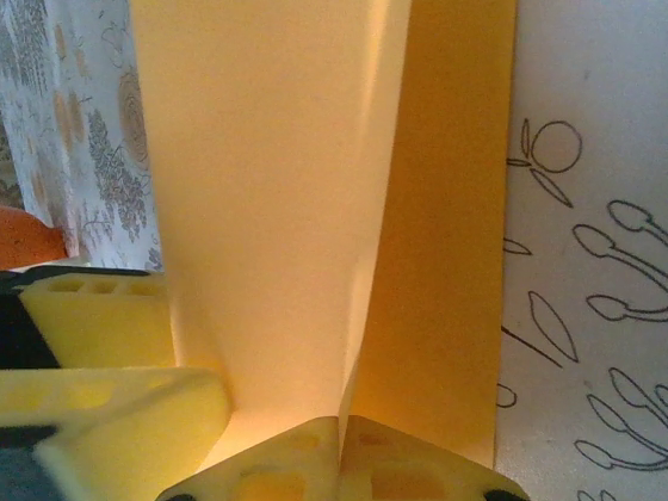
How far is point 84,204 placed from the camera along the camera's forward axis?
303 millimetres

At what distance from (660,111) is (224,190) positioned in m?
0.084

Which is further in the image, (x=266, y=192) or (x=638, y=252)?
(x=266, y=192)

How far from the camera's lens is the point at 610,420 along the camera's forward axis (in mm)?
65

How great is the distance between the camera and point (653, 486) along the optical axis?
62 mm

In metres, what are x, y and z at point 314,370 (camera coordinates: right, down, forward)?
(-0.005, 0.028, 0.107)

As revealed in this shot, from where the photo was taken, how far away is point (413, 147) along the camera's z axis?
8.0 centimetres

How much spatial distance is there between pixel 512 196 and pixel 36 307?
0.450 ft

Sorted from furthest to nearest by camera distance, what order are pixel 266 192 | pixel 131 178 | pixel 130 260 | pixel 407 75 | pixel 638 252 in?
pixel 130 260 → pixel 131 178 → pixel 266 192 → pixel 407 75 → pixel 638 252

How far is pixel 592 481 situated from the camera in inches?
2.70

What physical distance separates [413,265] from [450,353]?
0.68 inches

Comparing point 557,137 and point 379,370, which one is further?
point 379,370

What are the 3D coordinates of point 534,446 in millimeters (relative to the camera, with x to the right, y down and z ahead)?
(33, 32, 75)

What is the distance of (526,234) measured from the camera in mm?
69

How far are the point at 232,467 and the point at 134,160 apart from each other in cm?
16.9

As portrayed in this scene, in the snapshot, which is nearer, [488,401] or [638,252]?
[638,252]

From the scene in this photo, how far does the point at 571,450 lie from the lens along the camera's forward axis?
7.0 centimetres

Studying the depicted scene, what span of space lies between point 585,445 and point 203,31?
0.350 ft

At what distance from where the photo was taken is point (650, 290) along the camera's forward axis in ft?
0.188

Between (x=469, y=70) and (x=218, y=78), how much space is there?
0.186ft

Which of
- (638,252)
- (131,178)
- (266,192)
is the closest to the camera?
(638,252)

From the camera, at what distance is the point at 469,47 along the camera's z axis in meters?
0.069

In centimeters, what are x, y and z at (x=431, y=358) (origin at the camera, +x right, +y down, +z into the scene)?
(1.8, 2.0, 8.8)
